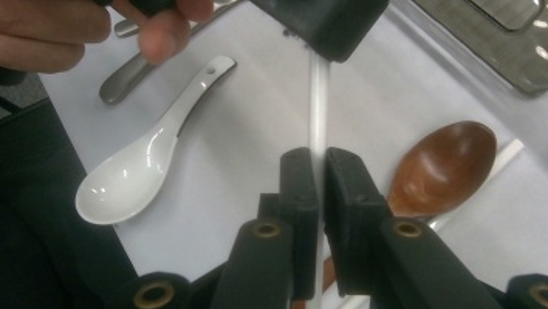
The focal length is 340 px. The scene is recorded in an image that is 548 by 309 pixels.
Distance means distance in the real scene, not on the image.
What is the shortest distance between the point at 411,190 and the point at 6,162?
1.166 ft

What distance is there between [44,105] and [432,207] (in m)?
0.383

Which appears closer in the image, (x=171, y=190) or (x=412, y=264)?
(x=412, y=264)

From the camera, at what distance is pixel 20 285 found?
242 mm

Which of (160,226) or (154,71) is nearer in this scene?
(160,226)

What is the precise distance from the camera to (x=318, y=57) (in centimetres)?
8.6

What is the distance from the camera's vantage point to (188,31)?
133mm

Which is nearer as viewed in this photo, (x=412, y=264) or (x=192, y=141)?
(x=412, y=264)

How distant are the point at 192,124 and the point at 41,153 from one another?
191 millimetres

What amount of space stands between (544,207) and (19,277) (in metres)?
0.346

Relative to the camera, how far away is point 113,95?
23.5cm

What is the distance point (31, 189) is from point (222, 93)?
0.202 m

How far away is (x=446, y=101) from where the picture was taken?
21.1 cm

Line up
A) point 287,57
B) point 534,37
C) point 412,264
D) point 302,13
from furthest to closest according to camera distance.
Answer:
point 287,57
point 534,37
point 302,13
point 412,264

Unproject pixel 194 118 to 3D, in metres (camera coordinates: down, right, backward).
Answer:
(-0.024, -0.053, -0.227)

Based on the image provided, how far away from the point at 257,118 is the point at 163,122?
59mm

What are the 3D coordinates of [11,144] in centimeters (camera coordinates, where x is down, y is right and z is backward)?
(-1.0, -25.5, -33.5)

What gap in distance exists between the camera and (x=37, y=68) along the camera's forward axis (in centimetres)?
13.5

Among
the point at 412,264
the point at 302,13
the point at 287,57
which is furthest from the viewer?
the point at 287,57

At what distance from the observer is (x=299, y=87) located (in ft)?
0.741

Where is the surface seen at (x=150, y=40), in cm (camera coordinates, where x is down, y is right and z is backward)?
(-4.0, -4.3, -11.9)

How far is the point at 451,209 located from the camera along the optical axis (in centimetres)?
18.1

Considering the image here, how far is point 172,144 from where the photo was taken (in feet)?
0.689
